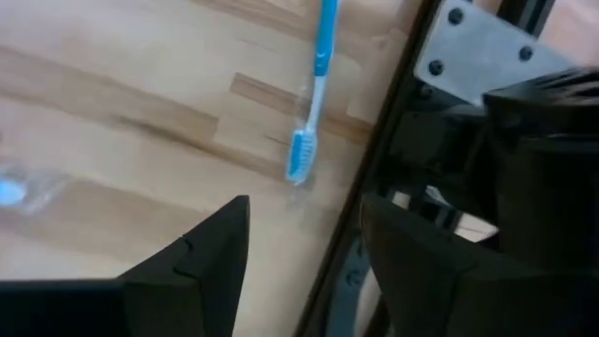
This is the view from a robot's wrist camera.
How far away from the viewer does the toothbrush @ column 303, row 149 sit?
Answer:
Roughly 19.2 centimetres.
